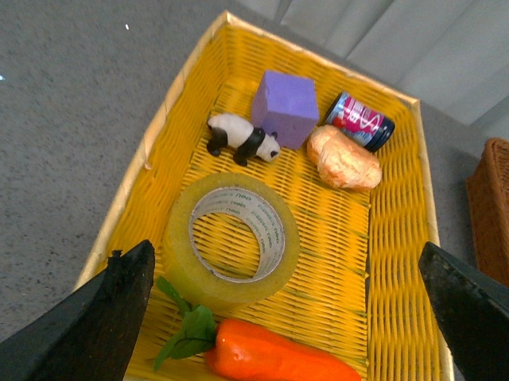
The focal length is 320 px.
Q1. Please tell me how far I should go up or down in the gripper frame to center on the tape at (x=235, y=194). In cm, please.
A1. 7.1 centimetres down.

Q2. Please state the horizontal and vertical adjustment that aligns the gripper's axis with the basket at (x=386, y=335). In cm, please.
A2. 11.2 centimetres right, then 19.1 centimetres down.

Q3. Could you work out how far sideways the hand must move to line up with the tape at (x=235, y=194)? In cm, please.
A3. 2.6 centimetres left.

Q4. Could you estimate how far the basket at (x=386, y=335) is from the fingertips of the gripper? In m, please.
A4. 0.246 metres.

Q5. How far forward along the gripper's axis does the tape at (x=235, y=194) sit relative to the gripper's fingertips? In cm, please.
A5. 16.1 centimetres.

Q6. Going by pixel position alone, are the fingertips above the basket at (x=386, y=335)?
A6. Yes.

